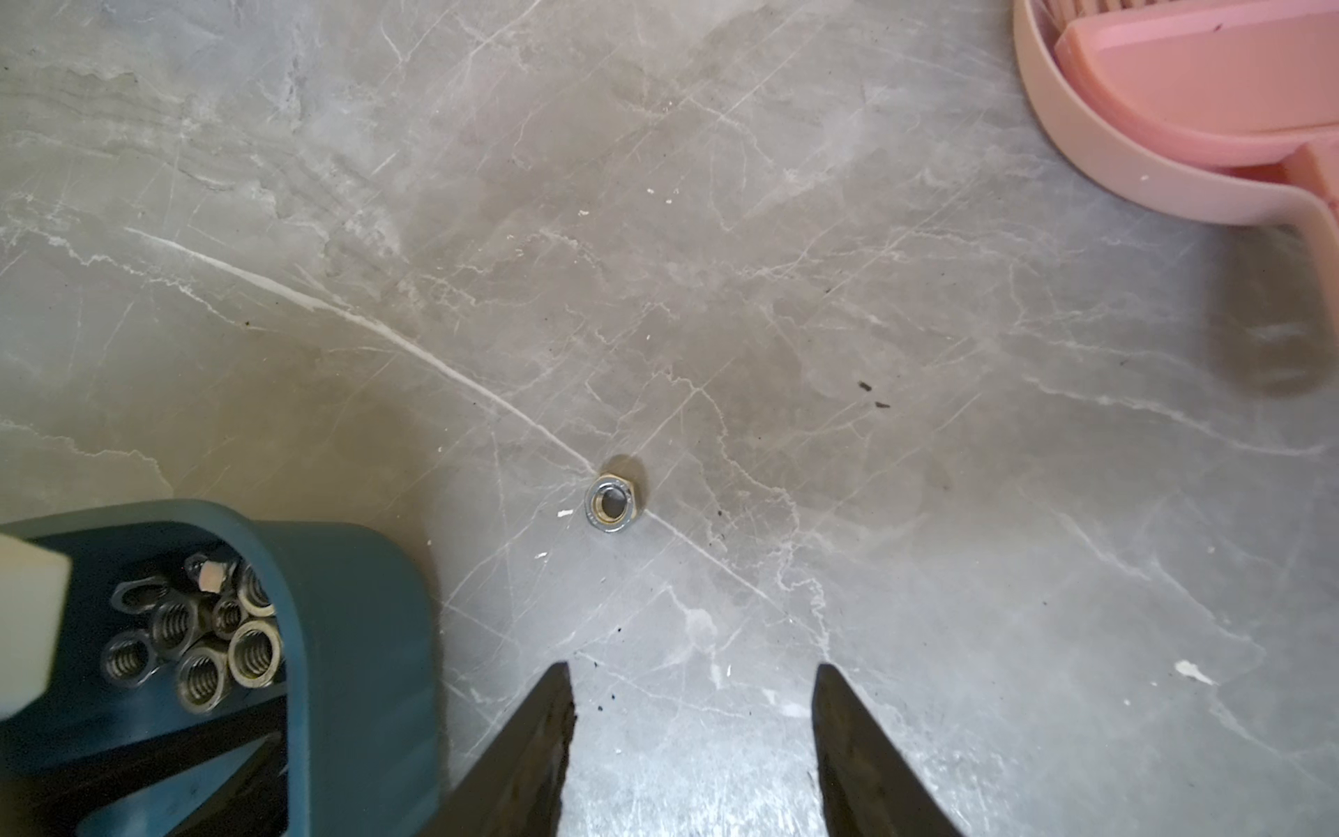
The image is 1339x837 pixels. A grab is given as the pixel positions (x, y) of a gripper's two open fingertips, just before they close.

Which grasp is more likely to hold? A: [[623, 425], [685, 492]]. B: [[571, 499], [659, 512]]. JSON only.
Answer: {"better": "B", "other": "misses"}

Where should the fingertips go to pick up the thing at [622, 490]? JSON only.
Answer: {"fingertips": [[612, 445], [620, 561]]}

